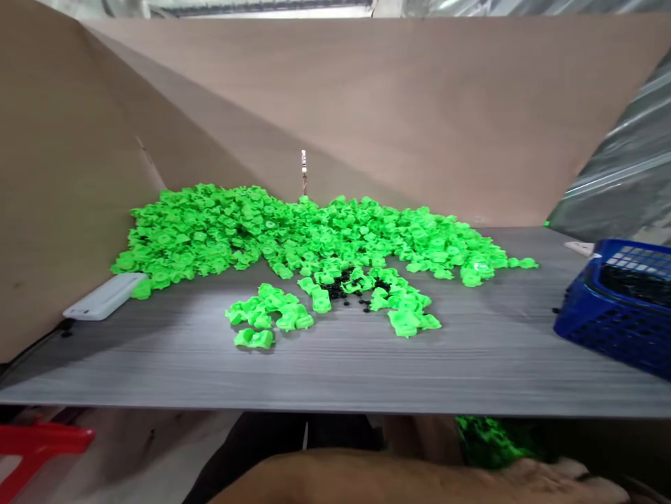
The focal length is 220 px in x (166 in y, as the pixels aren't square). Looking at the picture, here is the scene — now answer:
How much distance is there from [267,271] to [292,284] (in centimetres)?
8.7

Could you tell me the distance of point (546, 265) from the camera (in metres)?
0.632

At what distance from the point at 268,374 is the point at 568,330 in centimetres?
46.8

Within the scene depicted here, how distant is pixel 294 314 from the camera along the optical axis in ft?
1.217

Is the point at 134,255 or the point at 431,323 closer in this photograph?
the point at 431,323

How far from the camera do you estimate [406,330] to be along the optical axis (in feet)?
1.234

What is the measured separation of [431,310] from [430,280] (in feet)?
0.376

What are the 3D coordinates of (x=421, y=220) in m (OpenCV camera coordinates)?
(0.212, -0.103, 0.598)

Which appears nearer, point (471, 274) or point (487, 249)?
point (471, 274)

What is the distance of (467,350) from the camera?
357 millimetres

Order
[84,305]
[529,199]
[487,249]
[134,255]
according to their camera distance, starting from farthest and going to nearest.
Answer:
[529,199], [487,249], [134,255], [84,305]

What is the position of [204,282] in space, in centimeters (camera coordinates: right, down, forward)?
(-30.5, 9.4, 47.8)

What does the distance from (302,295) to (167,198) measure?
529 mm

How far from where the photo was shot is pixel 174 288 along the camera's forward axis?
45.2 centimetres

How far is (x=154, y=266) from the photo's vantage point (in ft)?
1.527

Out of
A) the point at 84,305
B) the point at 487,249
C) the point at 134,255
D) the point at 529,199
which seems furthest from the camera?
the point at 529,199

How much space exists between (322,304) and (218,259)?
0.308 metres

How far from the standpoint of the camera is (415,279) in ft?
1.746

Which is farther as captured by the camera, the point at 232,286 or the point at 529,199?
the point at 529,199

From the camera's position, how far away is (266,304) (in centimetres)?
38.9

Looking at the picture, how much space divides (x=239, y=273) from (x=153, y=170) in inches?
17.92

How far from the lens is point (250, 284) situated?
19.01 inches

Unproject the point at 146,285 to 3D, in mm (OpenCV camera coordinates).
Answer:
(-412, 97, 430)
